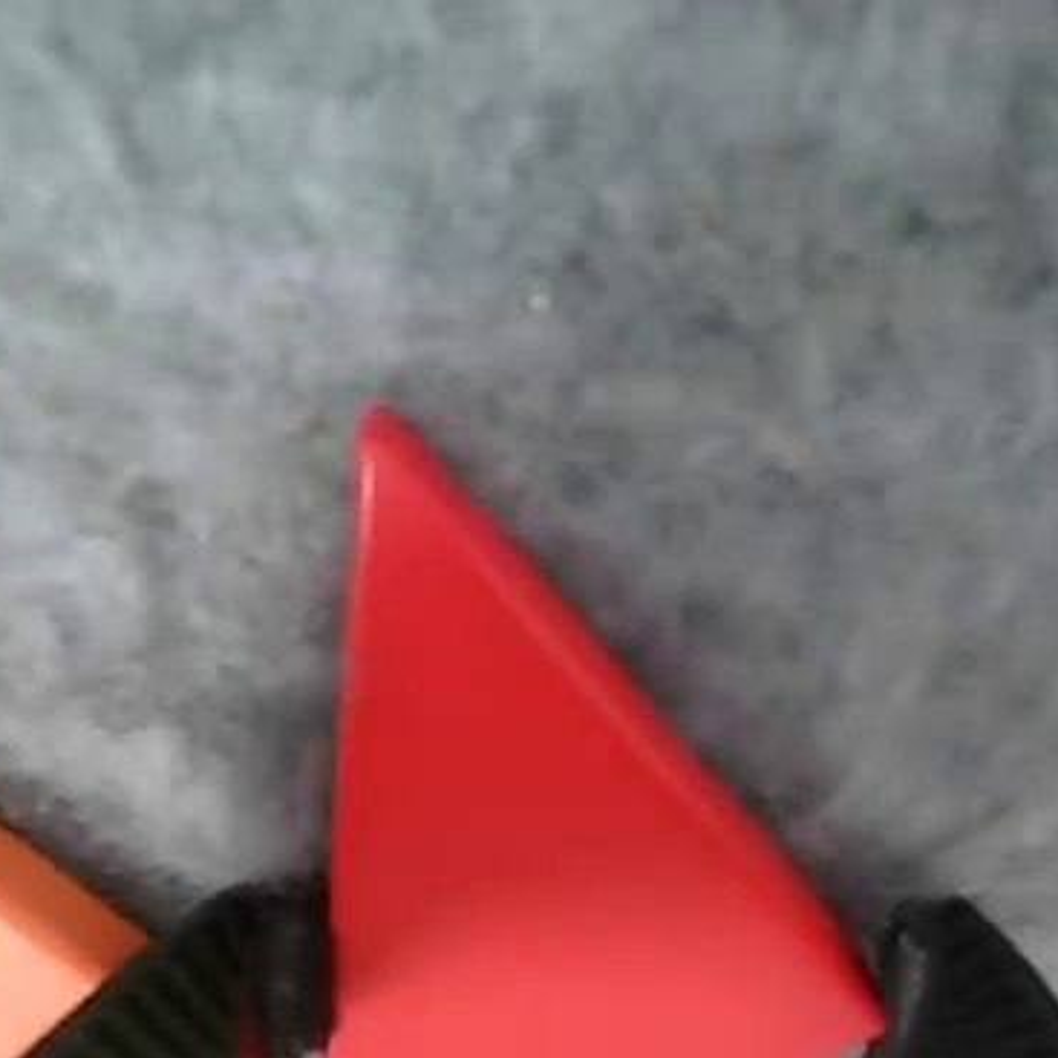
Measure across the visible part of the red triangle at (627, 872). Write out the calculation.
Actual size ≈ 3.9 cm
Edges: (336, 856), (805, 883)
Size in pixels = √((805 − 336)² + (883 − 856)²) = 470 px
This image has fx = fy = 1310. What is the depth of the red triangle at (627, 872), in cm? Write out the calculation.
Depth = focal length × actual size / size in pixels = 1310 × 3.9 / 470 = 10.9 cm
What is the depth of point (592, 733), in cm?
10.0
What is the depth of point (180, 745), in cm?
11.3
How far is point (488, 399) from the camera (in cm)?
9.6
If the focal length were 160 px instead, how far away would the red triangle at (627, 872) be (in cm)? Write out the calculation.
Depth = focal length × actual size / size in pixels = 160 × 3.9 / 470 = 1.3 cm
